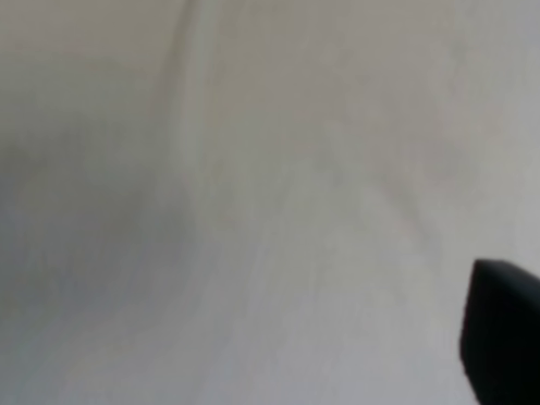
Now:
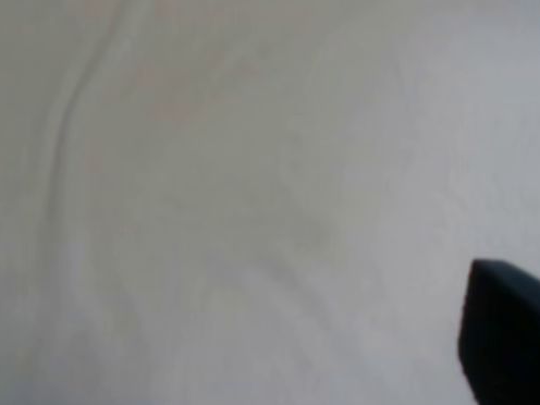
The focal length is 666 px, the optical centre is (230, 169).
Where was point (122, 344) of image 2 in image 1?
[216, 220]
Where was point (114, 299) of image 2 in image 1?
[218, 171]
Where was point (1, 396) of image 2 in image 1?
[88, 238]
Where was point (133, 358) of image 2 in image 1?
[224, 237]
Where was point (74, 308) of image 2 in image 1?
[175, 168]
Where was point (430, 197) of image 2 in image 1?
out of view
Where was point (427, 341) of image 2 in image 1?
hidden
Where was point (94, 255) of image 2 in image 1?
[206, 116]
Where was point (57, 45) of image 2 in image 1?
out of view
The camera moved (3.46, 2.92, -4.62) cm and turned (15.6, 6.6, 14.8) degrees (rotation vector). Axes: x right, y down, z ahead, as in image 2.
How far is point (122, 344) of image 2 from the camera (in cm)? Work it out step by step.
Same point in image 1: (216, 220)
Lens distortion: small
Without the rotation = (216, 220) rotated by (-15.6, -6.6, -14.8) degrees = (175, 423)
Disparity in y = 423 − 344 = 79 px
Pixels from centre = 423 − 169 = 254 px
Depth = (focal length × move down − pixels from centre × move ahead) / disparity = (666 × 2.92 − 254 × (-4.62)) / 79 = (1944.72 − (-1173.48)) / 79 = 3118.2 / 79 = 39.5 cm
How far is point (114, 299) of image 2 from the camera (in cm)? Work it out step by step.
Same point in image 1: (218, 171)
Lens distortion: small
Without the rotation = (218, 171) rotated by (-15.6, -6.6, -14.8) degrees = (164, 370)
Disparity in y = 370 − 299 = 71 px
Pixels from centre = 370 − 169 = 201 px
Depth = (focal length × move down − pixels from centre × move ahead) / disparity = (666 × 2.92 − 201 × (-4.62)) / 71 = (1944.72 − (-928.62)) / 71 = 2873.34 / 71 = 40.5 cm
